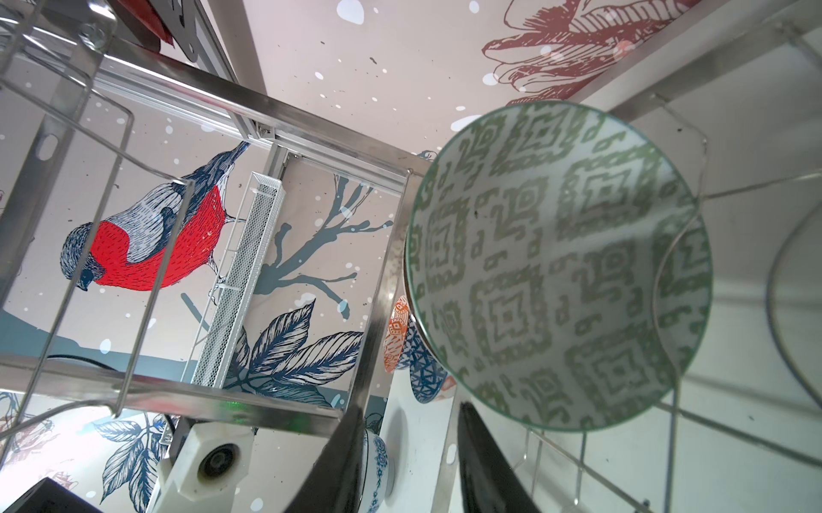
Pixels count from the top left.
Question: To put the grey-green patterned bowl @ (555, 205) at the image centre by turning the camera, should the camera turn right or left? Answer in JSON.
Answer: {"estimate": "right"}

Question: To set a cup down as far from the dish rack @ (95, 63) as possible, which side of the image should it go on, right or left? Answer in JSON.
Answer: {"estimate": "right"}

